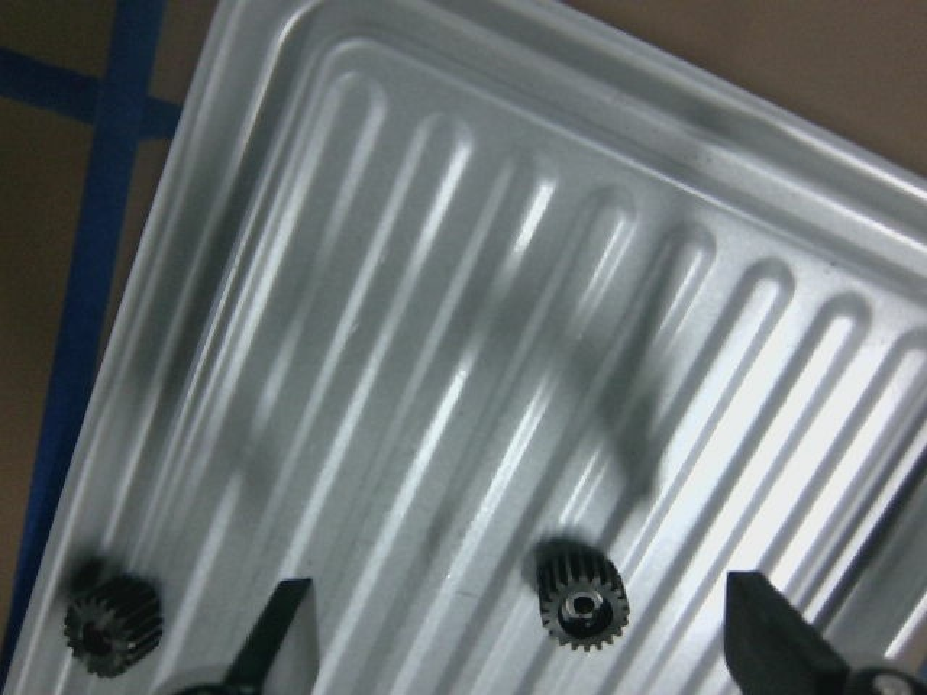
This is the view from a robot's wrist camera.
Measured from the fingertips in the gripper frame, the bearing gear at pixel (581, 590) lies 0.016 m right, 0.001 m down and 0.001 m forward.
